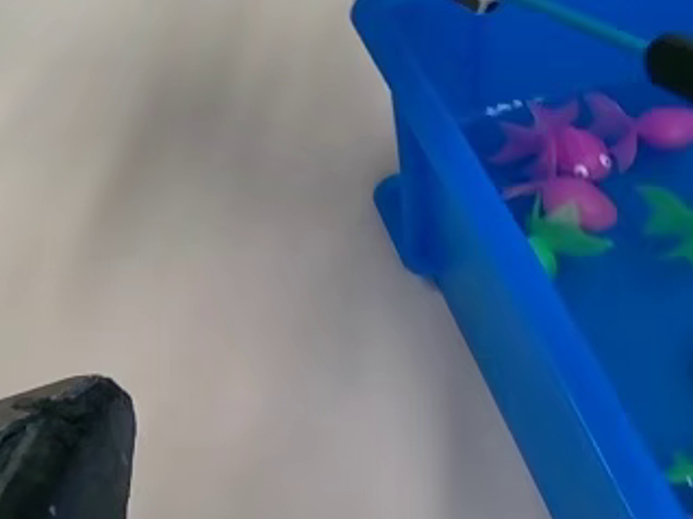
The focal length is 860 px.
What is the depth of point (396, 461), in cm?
23.7
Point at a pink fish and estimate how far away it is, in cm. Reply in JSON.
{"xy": [665, 127], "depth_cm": 26.6}
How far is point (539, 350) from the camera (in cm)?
16.9
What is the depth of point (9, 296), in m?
0.29
